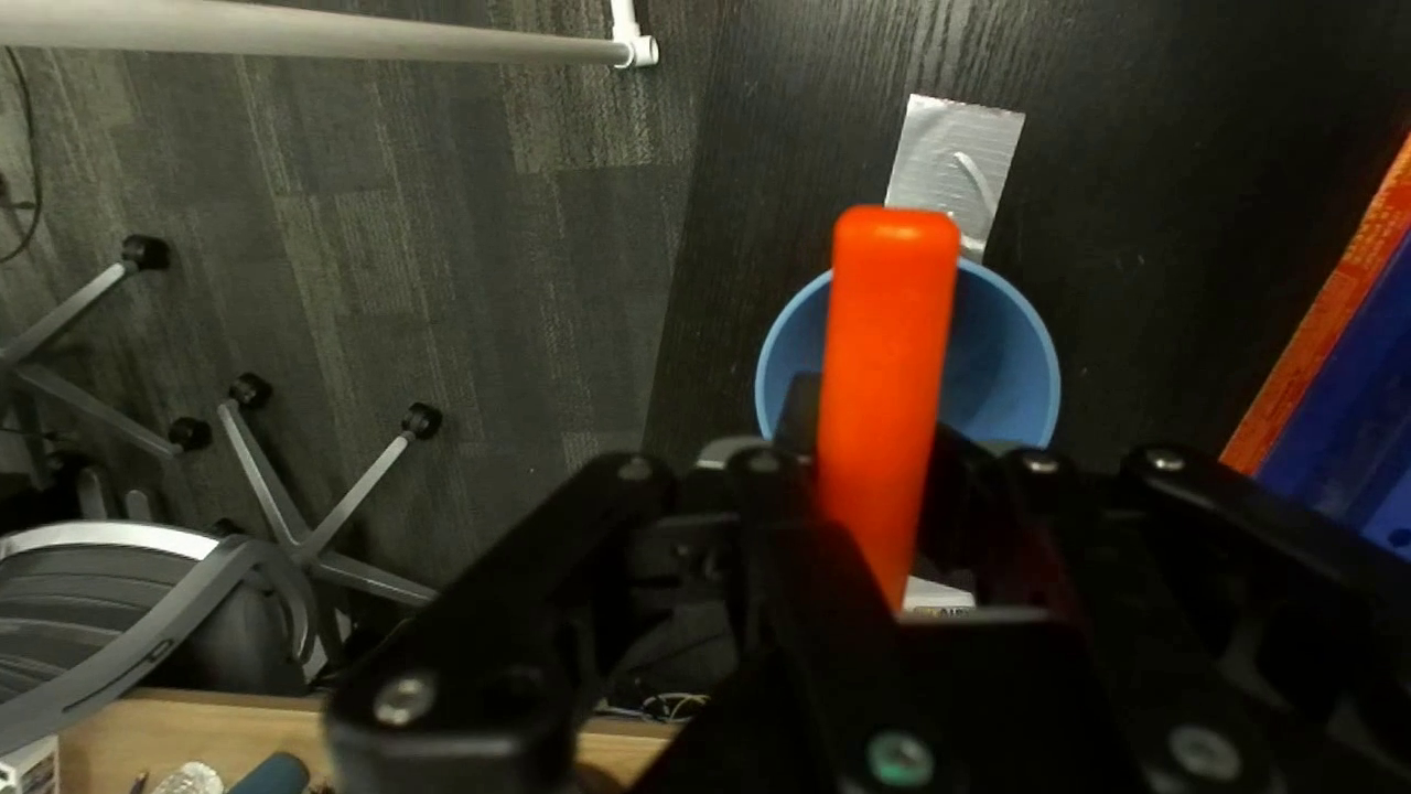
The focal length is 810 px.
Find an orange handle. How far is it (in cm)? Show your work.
Location: (894, 244)
Endpoints: (820, 400), (936, 412)
Size in the image = sqrt((936 - 820)**2 + (412 - 400)**2) = 117 px
Real size ~ 1.9 cm
Depth = focal length * real size / size in the image = 810 * 1.9 / 117 = 13.2 cm
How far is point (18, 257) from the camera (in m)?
1.424
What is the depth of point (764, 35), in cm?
31.7
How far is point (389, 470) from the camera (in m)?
1.369
